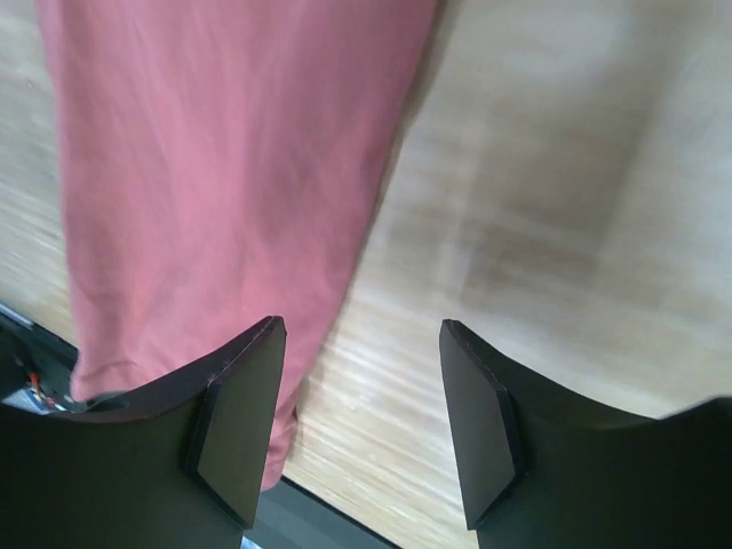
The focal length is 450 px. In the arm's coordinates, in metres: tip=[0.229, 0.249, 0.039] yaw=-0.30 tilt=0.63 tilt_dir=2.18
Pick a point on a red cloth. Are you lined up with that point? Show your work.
Red cloth: pixel (217, 170)
Going straight down, the gripper lands at: (396, 291)
Offset right in the image ~ -0.082 m
Offset up in the image ~ 0.035 m
Image right, in the arm's axes = (cos(yaw), sin(yaw)) = (cos(-0.30), sin(-0.30)) = (0.955, -0.296)
Image up, in the arm's axes = (-sin(yaw), cos(yaw)) = (0.296, 0.955)
Move = offset right * image right + offset up * image up = -0.082 * (0.955, -0.296) + 0.035 * (0.296, 0.955) = (-0.068, 0.058) m
Target = tip + move = (0.229, 0.249) + (-0.068, 0.058) = (0.161, 0.307) m
Distance to move = sqrt((-0.068)**2 + 0.058**2) = 0.089 m
Lined up (within 0.02 m)? 0.089 >= 0.02, so no
